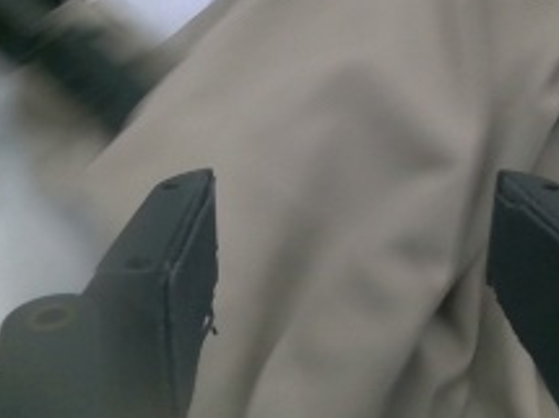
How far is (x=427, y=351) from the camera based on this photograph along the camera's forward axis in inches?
5.50

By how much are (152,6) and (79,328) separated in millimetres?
212

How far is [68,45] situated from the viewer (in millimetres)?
168

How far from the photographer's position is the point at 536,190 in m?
0.090

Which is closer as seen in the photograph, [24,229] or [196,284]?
[196,284]

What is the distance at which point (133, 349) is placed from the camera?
0.070 metres

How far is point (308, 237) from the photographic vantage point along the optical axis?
0.475 ft

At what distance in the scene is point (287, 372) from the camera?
4.92 inches

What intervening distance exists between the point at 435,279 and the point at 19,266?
0.403ft

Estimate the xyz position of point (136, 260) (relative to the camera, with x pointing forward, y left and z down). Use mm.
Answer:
(72, 18, 6)

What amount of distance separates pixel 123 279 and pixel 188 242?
0.47 inches

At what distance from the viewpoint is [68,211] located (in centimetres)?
18.5

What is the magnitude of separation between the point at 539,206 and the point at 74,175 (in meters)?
0.152

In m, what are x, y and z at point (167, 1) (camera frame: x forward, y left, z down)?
(0.249, 0.050, -0.093)

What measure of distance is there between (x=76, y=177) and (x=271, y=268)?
8.5 centimetres

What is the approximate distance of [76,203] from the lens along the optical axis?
18.7cm

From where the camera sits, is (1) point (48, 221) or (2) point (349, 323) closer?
(2) point (349, 323)

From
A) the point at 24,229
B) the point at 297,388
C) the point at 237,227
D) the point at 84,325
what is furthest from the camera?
the point at 24,229

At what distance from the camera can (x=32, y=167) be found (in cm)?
19.7

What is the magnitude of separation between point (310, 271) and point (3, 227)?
0.104 meters

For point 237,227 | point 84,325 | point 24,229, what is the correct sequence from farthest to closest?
point 24,229 > point 237,227 > point 84,325

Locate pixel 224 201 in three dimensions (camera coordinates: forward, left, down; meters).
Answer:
(0.153, 0.014, -0.002)

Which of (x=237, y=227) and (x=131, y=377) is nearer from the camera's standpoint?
(x=131, y=377)
